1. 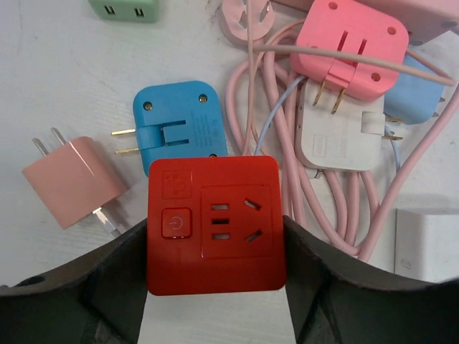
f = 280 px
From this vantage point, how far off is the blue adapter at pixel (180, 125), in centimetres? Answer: 18
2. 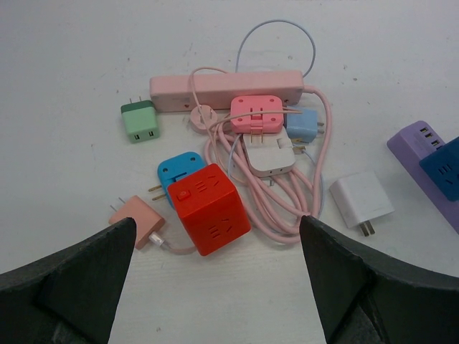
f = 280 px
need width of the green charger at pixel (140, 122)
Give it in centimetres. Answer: 4
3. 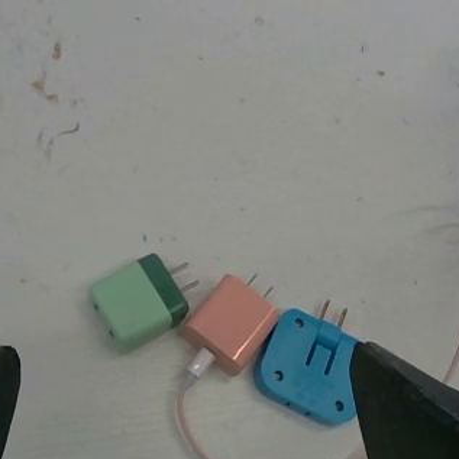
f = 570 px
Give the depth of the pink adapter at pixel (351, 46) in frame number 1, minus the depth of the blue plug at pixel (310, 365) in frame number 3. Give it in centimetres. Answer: -16
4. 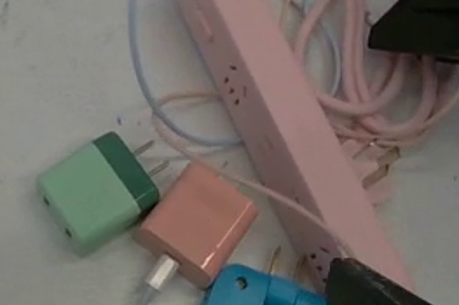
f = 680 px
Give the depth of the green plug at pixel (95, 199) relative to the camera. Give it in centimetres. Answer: 31
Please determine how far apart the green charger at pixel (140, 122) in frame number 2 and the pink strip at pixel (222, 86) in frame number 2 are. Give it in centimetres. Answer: 11
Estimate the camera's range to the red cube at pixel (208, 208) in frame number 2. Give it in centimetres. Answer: 25
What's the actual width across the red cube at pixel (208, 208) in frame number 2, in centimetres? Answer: 6
